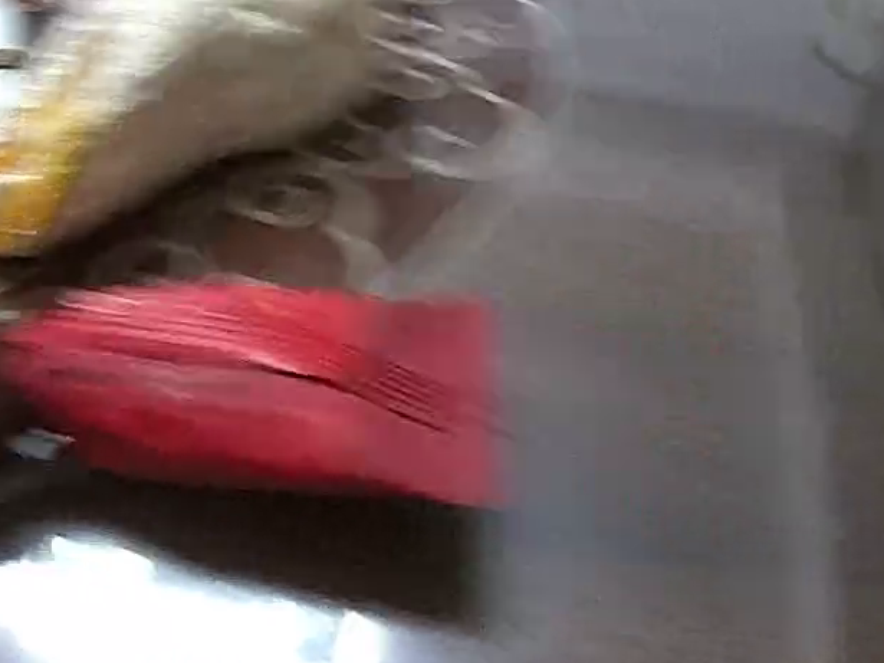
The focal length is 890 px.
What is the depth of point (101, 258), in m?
0.172
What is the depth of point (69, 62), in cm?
16.5
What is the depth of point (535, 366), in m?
0.154
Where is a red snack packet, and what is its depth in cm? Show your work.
Pixel: (176, 383)
Edge pixels: (244, 484), (260, 284)
Size in pixels = √((260 - 244)² + (484 - 284)²) = 201 px
True size ≈ 2.9 cm
Depth = focal length × true size / size in pixels = 890 × 2.9 / 201 = 12.8 cm
